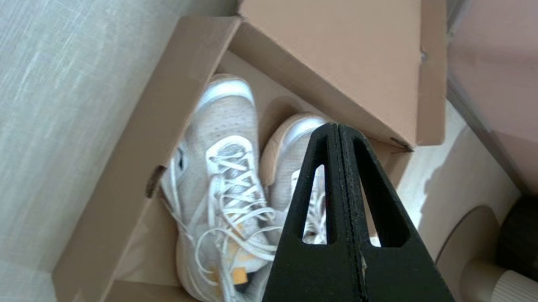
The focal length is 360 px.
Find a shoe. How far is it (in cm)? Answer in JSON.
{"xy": [224, 215], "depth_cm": 36.8}
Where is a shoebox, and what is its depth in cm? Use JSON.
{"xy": [331, 41], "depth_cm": 37.9}
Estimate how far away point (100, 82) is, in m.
0.336
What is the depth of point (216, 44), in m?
0.288
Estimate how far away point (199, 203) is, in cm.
36.3
